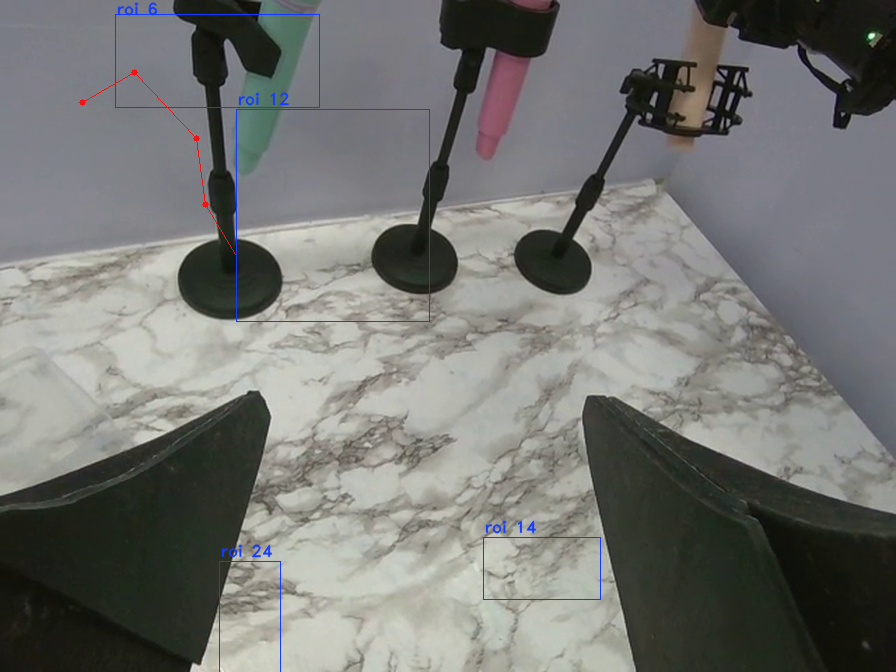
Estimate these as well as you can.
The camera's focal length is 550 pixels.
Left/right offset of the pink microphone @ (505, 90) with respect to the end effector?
56 mm right.
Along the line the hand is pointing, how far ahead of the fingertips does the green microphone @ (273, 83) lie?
331 mm.
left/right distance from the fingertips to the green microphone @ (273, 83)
127 mm left.
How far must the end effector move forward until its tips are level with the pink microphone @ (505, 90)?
425 mm.
